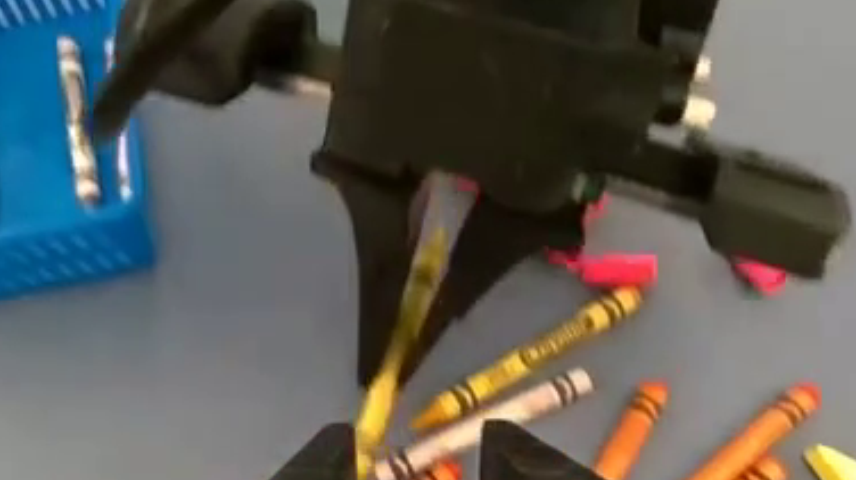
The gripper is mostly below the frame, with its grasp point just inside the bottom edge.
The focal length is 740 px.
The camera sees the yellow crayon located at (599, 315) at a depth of 254 mm.
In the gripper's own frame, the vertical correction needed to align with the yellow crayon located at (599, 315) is 25 mm down.
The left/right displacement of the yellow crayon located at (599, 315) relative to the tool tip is 75 mm right.
